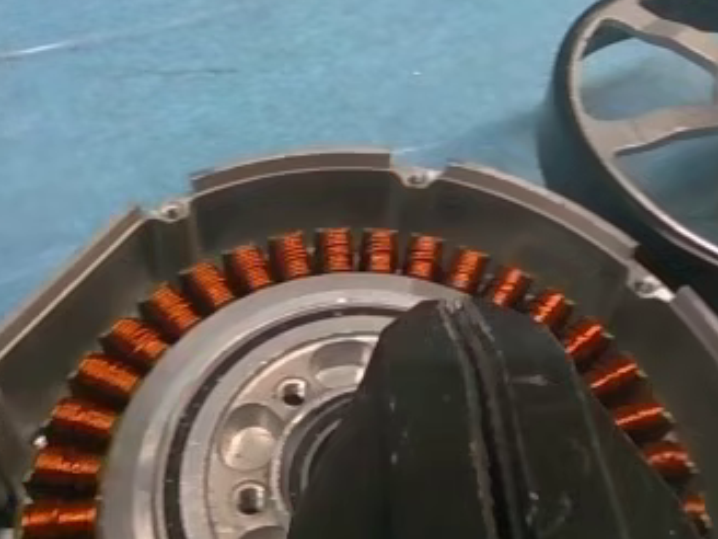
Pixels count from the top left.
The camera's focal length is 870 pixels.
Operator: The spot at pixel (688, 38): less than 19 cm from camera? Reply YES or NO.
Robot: YES.
